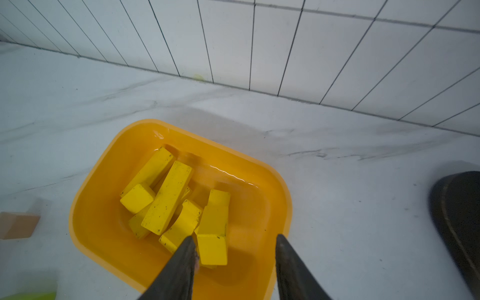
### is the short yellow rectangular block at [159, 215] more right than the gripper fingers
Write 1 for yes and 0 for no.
0

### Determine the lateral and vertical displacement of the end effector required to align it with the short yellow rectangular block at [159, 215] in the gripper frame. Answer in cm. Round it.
It's 10cm to the left and 8cm down in the gripper's frame.

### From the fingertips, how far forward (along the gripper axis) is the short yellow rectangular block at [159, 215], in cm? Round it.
10cm from the fingertips.

